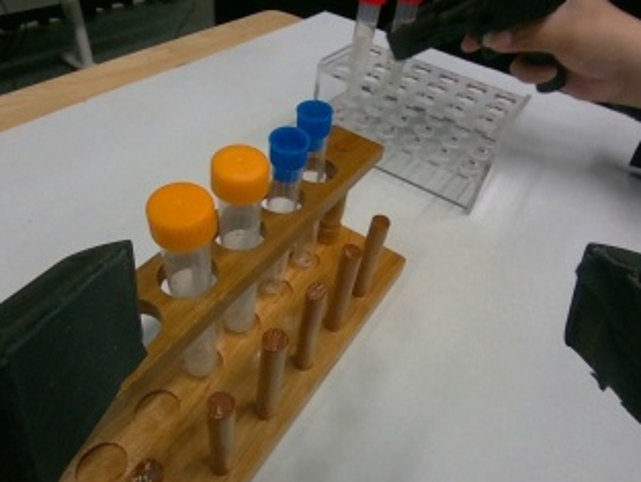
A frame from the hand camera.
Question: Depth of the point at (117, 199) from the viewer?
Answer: The camera is separated from the point at (117, 199) by 0.318 m.

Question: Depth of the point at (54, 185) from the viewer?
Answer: The camera is separated from the point at (54, 185) by 0.321 m.

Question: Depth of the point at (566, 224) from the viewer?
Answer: The camera is separated from the point at (566, 224) by 0.359 m.

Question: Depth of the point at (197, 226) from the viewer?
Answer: The camera is separated from the point at (197, 226) by 0.134 m.

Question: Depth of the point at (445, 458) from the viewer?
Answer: The camera is separated from the point at (445, 458) by 0.215 m.

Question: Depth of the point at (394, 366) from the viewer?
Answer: The camera is separated from the point at (394, 366) by 0.248 m.

